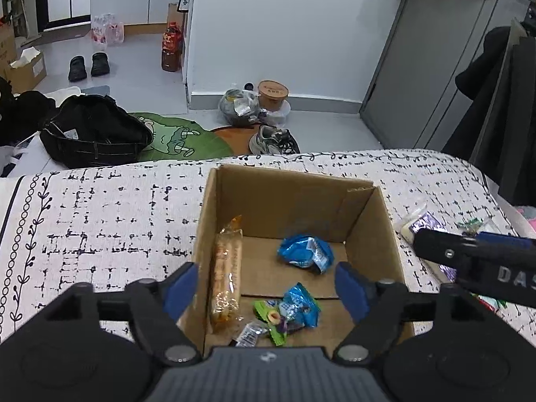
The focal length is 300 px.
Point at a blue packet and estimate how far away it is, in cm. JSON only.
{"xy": [306, 252], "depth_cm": 28.0}
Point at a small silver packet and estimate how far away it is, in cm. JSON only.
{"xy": [249, 333], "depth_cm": 22.4}
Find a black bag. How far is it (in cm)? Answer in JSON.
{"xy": [96, 134], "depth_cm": 80.4}
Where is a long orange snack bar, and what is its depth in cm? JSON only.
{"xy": [225, 269], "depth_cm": 24.6}
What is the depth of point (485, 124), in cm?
48.1
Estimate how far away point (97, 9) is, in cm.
163.9
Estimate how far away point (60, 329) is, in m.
0.057
